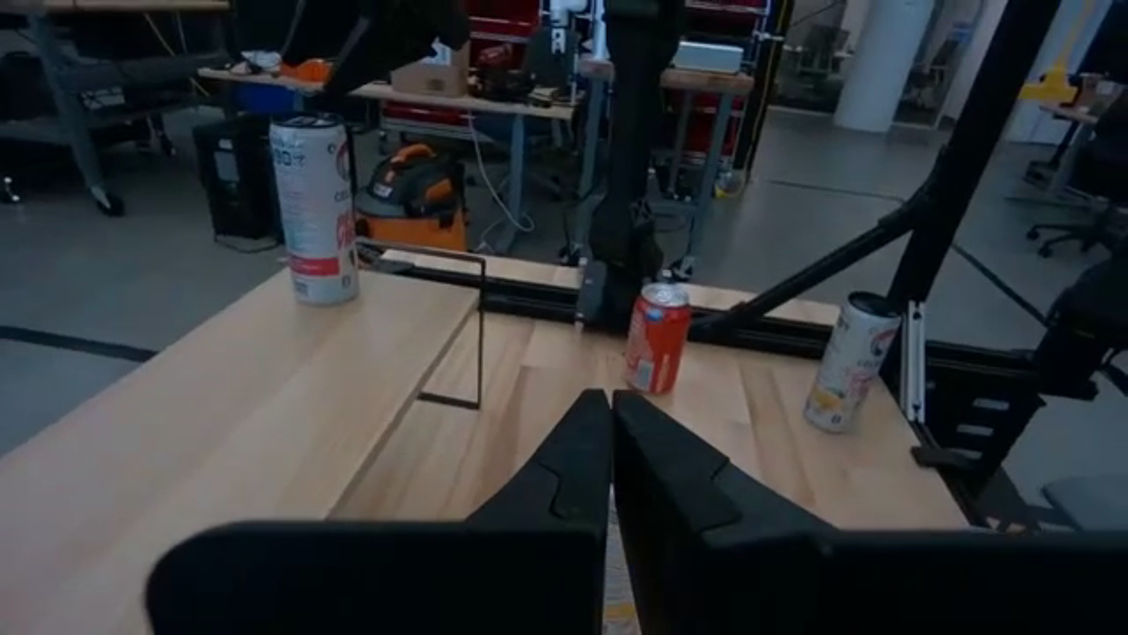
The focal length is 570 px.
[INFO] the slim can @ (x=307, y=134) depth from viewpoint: 426 mm
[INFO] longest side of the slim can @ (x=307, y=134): 157 mm
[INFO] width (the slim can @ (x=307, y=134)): 54 mm
